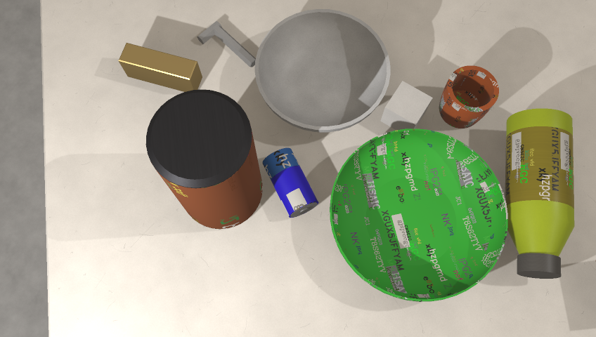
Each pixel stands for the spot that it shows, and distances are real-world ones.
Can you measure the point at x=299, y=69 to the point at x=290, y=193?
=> roughly 12.0 cm
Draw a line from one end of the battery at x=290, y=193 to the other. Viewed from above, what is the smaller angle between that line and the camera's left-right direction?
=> roughly 64°
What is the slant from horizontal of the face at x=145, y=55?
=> roughly 0°
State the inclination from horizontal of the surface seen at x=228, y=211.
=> roughly 90°
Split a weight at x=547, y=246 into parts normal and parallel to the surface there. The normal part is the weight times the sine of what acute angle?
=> roughly 65°
